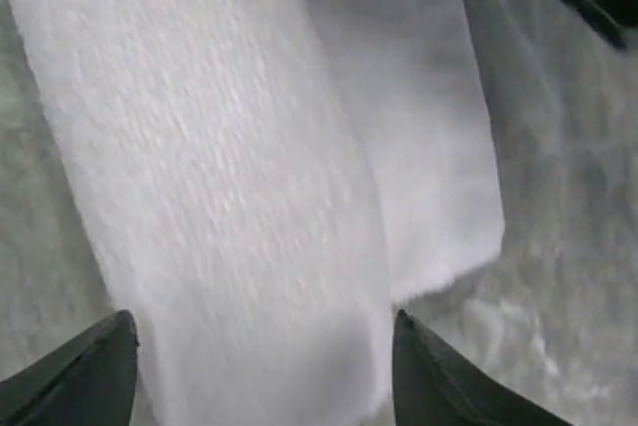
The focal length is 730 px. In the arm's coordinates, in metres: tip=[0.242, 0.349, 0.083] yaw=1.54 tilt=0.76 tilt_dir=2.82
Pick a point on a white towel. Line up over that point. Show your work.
White towel: at (257, 69)
Going straight down, the gripper lands at: (238, 304)
Gap right in the picture: about 0.004 m
Gap up in the picture: about 0.054 m
Picture right, in the arm's axes = (cos(yaw), sin(yaw)) = (cos(1.54), sin(1.54)) = (0.031, 1.000)
Picture up, in the arm's axes = (-sin(yaw), cos(yaw)) = (-1.000, 0.031)
Move = gap right * picture right + gap up * picture up = 0.004 * (0.031, 1.000) + 0.054 * (-1.000, 0.031) = (-0.054, 0.006) m
Goal = tip + move = (0.242, 0.349) + (-0.054, 0.006) = (0.188, 0.355) m
Distance to move = sqrt((-0.054)^2 + 0.006^2) = 0.054 m
Lined up to begin with (within 0.02 m)? 0.054 >= 0.02, so no
